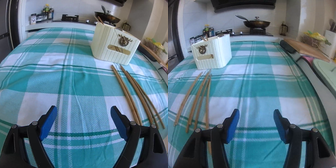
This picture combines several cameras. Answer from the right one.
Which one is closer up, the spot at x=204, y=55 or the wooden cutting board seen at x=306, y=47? the spot at x=204, y=55
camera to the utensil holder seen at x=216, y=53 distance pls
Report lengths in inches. 9.9 in
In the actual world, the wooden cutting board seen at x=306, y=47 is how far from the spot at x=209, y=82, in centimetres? 48.5 cm
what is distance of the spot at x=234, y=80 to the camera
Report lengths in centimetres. 23.8 cm
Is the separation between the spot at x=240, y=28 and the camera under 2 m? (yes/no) yes
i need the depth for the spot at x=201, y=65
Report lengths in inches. 11.4 in
